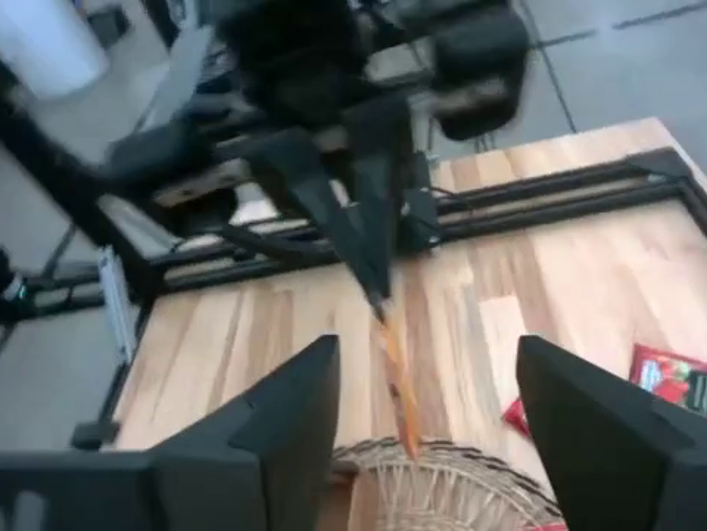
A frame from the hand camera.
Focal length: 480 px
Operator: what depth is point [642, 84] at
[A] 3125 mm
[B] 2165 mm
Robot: B
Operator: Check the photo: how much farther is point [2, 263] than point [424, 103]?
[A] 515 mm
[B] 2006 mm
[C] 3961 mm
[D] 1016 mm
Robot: A
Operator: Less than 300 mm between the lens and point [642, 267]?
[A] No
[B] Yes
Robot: A
